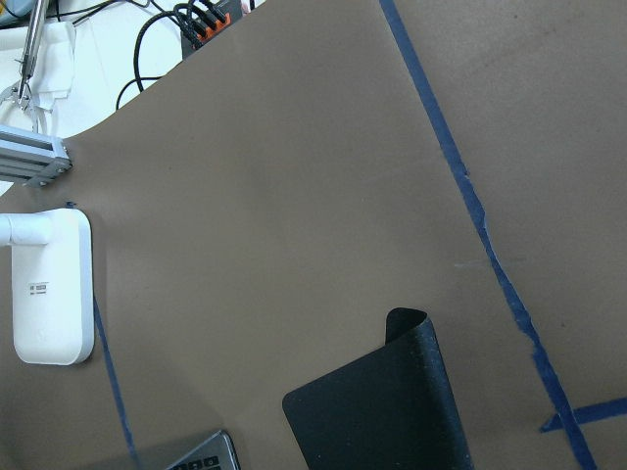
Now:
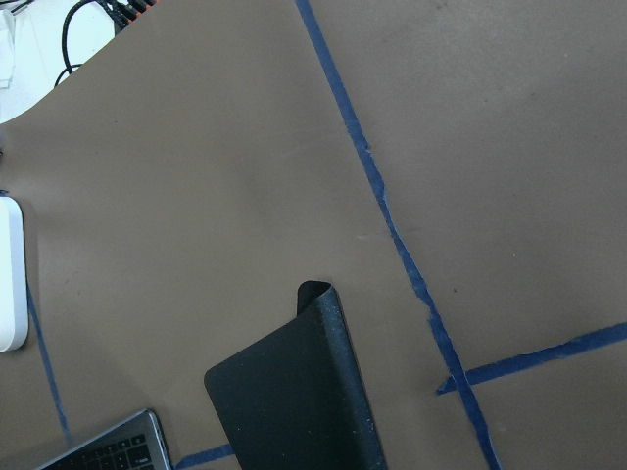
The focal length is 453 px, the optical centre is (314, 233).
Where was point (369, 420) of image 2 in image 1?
[467, 456]
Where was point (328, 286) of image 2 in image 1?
[424, 315]
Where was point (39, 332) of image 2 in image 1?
[105, 346]
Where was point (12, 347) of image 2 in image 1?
[78, 360]
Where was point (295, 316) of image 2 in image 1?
[384, 344]
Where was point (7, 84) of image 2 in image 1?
[66, 95]
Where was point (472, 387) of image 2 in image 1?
[581, 426]
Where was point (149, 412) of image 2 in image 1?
[223, 434]
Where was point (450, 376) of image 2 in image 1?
[556, 413]
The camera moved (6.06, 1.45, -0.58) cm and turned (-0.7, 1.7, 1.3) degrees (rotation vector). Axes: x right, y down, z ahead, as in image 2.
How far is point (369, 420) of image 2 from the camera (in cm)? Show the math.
Same point in image 1: (467, 456)
Lens distortion: small
Corrected for the turn = (467, 456) rotated by (0.7, -1.7, -1.3) degrees = (456, 444)
Parallax in x = 456 - 369 = 87 px
Pixels from centre = 456 - 314 = 142 px
Depth = (focal length · move right - pixels from centre · move ahead) / parallax = (453 · 6.06 - 142 · (-0.58)) / 87 = (2745.18 - (-82.36)) / 87 = 2827.54 / 87 = 32.5 cm
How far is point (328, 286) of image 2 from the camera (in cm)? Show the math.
Same point in image 1: (424, 315)
Lens distortion: small
Corrected for the turn = (424, 315) rotated by (0.7, -1.7, -1.3) degrees = (411, 306)
Parallax in x = 411 - 328 = 83 px
Pixels from centre = 411 - 314 = 97 px
Depth = (focal length · move right - pixels from centre · move ahead) / parallax = (453 · 6.06 - 97 · (-0.58)) / 83 = (2745.18 - (-56.26)) / 83 = 2801.44 / 83 = 33.8 cm
